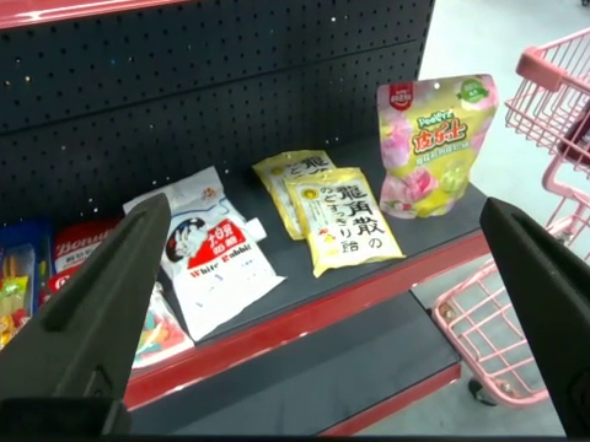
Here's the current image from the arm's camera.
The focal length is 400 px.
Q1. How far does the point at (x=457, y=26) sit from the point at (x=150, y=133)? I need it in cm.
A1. 264.8 centimetres

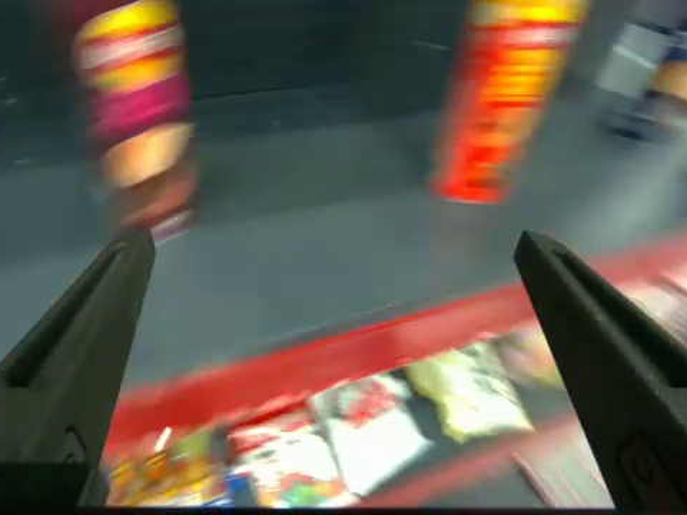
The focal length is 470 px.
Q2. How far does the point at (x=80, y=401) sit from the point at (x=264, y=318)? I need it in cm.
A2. 24.4 centimetres

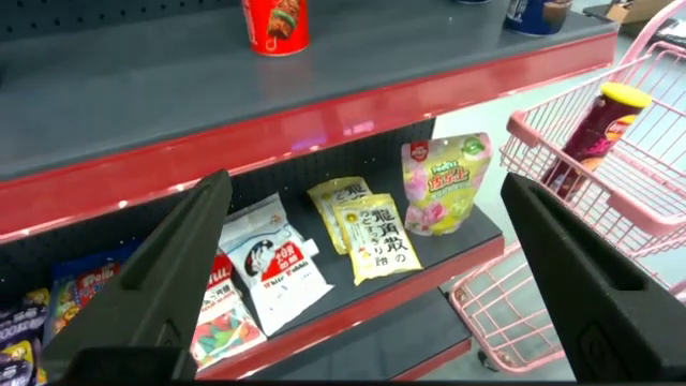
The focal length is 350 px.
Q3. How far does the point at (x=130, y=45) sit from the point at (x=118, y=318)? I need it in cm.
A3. 43.7 centimetres

